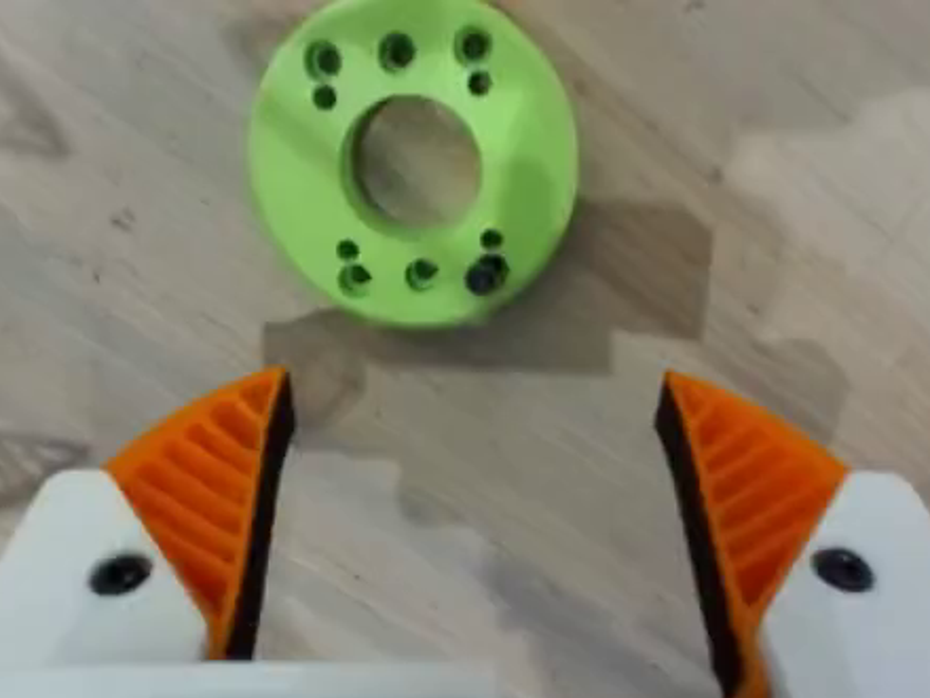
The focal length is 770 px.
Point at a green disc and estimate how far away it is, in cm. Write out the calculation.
Position in the image: (377, 51)
Edge pixels: (250, 163), (578, 163)
Size in pixels = 578 − 250 = 328 px
True size ≈ 8.7 cm
Depth = focal length × true size ÷ size in pixels = 770 × 8.7 ÷ 328 = 20.4 cm
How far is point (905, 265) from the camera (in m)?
0.224
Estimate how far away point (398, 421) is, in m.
0.255
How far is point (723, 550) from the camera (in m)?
0.124
